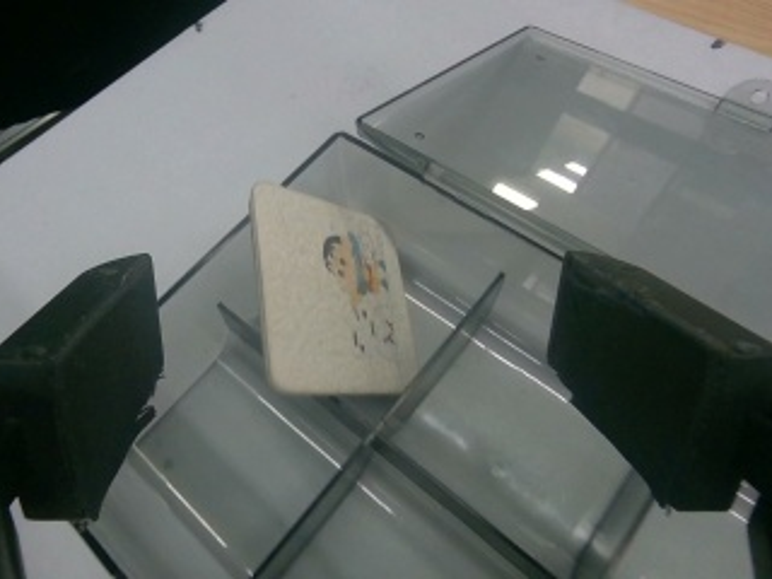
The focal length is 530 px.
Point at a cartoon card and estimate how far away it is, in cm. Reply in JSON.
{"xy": [338, 341], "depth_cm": 13.8}
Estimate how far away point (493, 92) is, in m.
0.220
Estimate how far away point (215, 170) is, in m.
0.219
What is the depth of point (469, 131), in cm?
21.1
